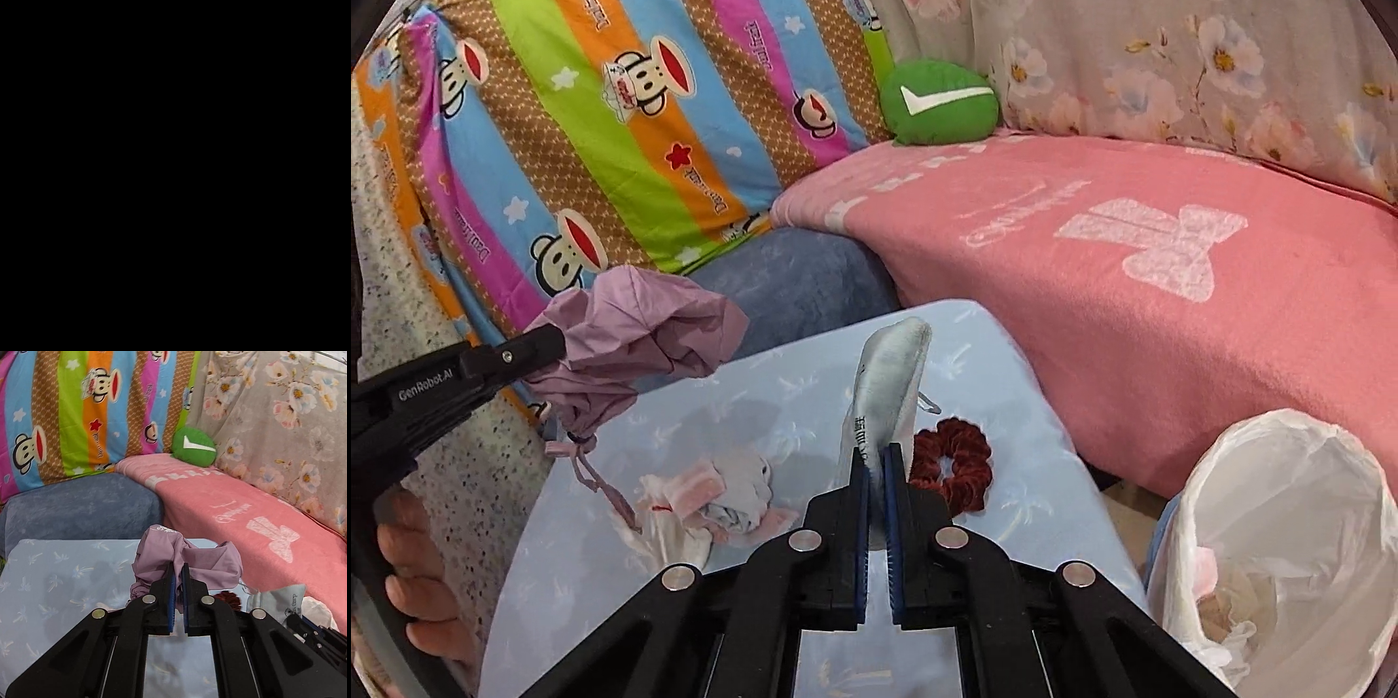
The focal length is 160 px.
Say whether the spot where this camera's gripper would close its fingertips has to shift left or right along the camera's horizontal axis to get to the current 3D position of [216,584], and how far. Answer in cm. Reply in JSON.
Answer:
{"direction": "right", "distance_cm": 3.1}

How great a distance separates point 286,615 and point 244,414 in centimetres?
117.1

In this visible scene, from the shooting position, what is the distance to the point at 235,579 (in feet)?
0.443

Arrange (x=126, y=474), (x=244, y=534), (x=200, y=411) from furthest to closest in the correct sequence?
(x=200, y=411) > (x=126, y=474) > (x=244, y=534)

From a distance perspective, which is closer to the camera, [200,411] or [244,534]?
[244,534]

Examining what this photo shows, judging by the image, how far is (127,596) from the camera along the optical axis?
0.316m

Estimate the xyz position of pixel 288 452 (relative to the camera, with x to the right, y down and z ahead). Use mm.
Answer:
(705, -449, 767)

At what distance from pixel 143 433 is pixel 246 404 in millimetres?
725

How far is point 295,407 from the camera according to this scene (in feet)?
1.939

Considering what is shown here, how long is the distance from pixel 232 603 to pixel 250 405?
1153mm

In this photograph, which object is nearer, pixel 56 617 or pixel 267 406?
pixel 56 617

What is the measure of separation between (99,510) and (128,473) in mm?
385

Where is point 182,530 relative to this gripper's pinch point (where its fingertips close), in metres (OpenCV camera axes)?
(0.034, -0.009, 0.572)

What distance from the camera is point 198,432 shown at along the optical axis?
1128mm

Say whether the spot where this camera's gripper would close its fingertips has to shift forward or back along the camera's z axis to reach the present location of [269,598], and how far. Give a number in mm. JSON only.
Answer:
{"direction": "forward", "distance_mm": 57}

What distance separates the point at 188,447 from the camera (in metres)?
1.113

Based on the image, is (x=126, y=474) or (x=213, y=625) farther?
(x=126, y=474)

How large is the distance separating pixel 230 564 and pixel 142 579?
0.260 ft

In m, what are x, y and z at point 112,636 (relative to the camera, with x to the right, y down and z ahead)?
(-0.029, 0.053, 0.061)

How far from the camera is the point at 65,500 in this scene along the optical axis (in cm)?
58.5

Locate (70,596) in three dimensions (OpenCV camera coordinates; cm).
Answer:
(-22.2, 15.4, 27.7)

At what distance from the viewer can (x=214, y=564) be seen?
132mm

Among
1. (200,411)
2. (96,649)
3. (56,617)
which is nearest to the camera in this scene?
(96,649)

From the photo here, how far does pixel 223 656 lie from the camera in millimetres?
43

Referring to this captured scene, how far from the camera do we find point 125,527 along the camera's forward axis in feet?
2.208

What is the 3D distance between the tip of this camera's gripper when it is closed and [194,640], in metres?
0.228

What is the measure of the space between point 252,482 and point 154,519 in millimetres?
761
